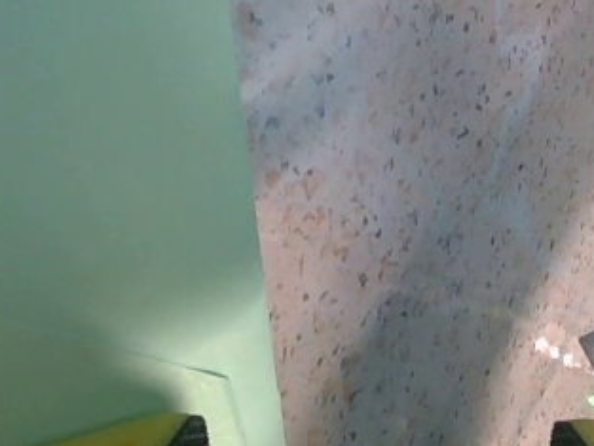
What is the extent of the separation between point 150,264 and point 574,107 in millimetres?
158

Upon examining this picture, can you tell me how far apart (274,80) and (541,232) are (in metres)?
0.132

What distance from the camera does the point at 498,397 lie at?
212 millimetres

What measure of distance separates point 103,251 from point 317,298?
4.9 centimetres

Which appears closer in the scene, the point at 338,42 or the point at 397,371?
the point at 338,42

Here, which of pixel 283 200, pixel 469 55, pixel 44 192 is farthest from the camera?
pixel 469 55

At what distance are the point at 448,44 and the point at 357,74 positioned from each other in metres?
0.031

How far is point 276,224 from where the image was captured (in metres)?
0.113

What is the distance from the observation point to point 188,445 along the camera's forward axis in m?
0.087

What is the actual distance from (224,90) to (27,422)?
4.6 cm

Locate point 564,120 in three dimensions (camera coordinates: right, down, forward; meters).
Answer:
(0.077, -0.029, 0.205)

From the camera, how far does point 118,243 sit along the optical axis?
89 millimetres

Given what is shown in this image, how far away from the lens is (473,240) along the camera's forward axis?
0.173m

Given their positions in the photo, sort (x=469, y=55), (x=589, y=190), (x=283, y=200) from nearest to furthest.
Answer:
(x=283, y=200) → (x=469, y=55) → (x=589, y=190)

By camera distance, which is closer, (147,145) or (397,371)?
(147,145)

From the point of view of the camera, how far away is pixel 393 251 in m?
0.143

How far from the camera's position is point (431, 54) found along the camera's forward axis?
13.8cm

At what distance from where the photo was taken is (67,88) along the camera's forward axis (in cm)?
7.9

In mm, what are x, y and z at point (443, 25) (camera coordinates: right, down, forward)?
(28, -38, 138)

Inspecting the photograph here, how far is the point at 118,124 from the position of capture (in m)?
0.085

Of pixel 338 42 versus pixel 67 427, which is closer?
pixel 67 427

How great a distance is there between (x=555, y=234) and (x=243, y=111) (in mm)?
149

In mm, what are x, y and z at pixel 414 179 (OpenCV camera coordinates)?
(23, -9, 144)
